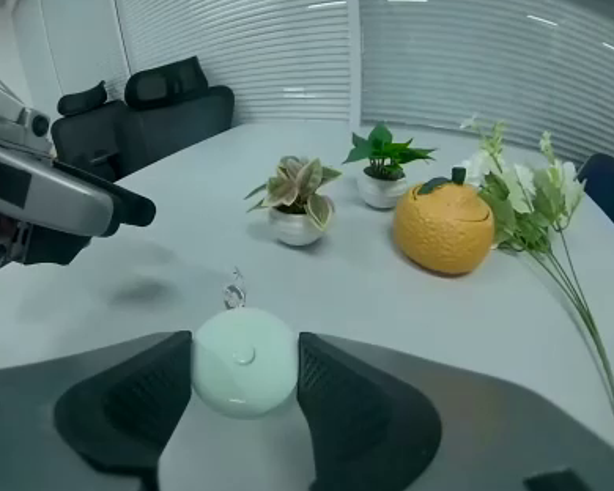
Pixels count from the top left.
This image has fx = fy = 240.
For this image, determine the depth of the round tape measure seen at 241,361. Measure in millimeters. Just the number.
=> 98
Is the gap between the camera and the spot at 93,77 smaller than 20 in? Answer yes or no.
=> no
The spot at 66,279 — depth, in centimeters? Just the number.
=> 18.8
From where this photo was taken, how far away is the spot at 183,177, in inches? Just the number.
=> 16.4
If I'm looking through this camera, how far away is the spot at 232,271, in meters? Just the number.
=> 0.225
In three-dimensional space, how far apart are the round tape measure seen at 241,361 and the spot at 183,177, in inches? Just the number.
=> 16.8
